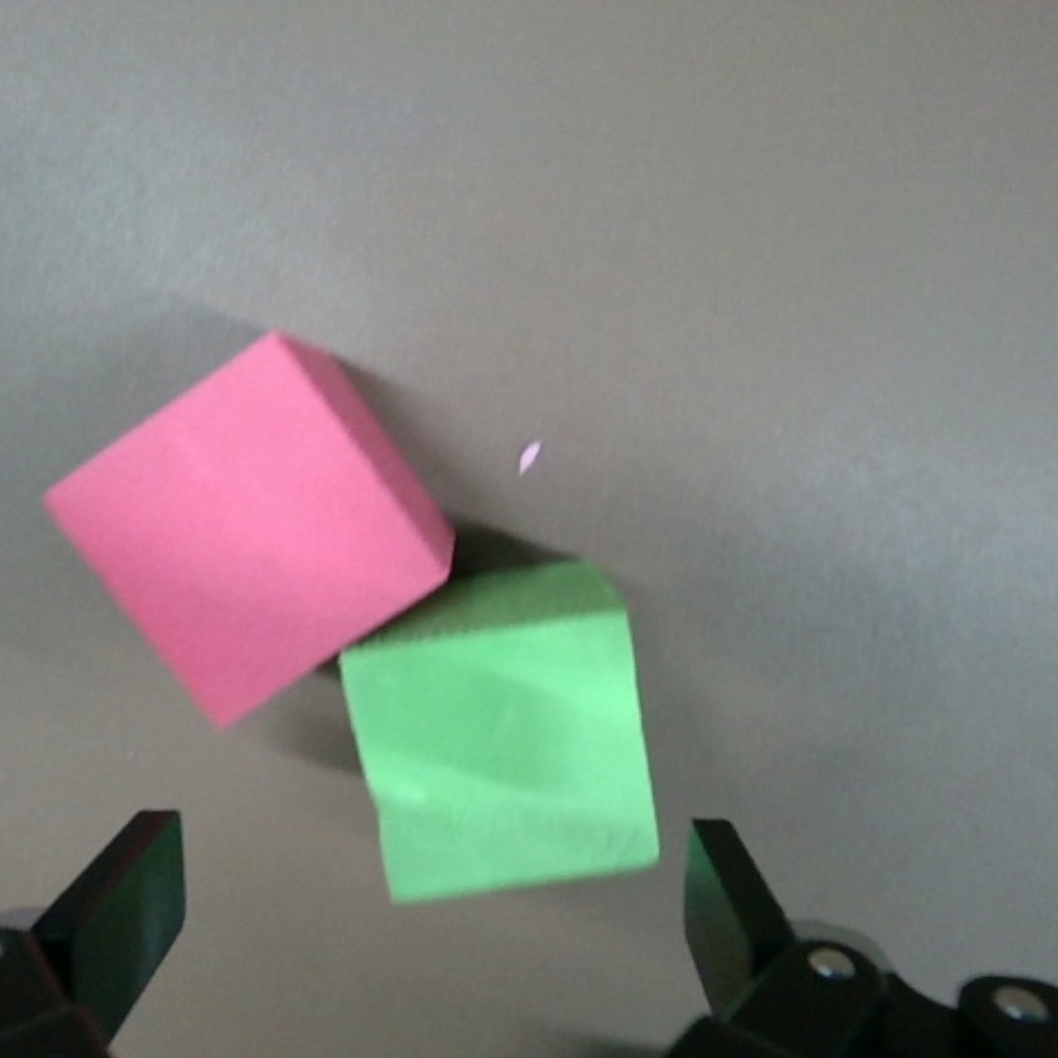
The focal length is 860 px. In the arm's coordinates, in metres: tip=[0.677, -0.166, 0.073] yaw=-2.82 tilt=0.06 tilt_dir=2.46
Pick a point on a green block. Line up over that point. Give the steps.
Green block: pixel (501, 757)
Going straight down, the gripper lands at: (438, 817)
Error right in the picture ≈ 0.014 m
Error up in the picture ≈ 0.013 m
Picture right, in the arm's axes = (cos(yaw), sin(yaw)) = (cos(-2.82), sin(-2.82)) = (-0.949, -0.316)
Picture up, in the arm's axes = (-sin(yaw), cos(yaw)) = (0.316, -0.949)
Move = error right · picture right + error up · picture up = 0.014 · (-0.949, -0.316) + 0.013 · (0.316, -0.949) = (-0.009, -0.017) m
Goal = tip + move = (0.677, -0.166) + (-0.009, -0.017) = (0.668, -0.183) m
Length of the move = √((-0.009)² + (-0.017)²) = 0.019 m
Already lined up (within 0.02 m)? 0.019 < 0.02, so yes
